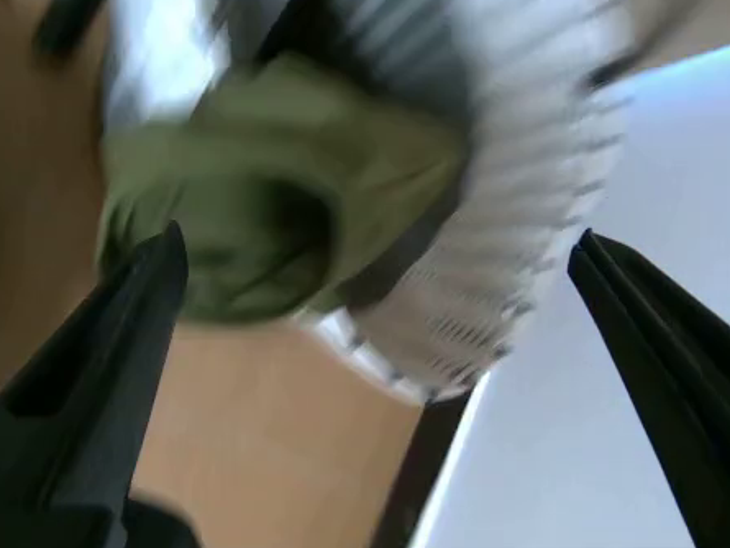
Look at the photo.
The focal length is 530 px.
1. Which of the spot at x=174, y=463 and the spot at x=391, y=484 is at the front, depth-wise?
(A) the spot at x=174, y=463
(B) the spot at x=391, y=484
A
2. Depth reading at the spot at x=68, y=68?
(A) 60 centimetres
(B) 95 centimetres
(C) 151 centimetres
A
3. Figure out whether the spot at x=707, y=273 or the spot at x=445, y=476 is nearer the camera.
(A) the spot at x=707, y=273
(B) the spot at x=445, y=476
A
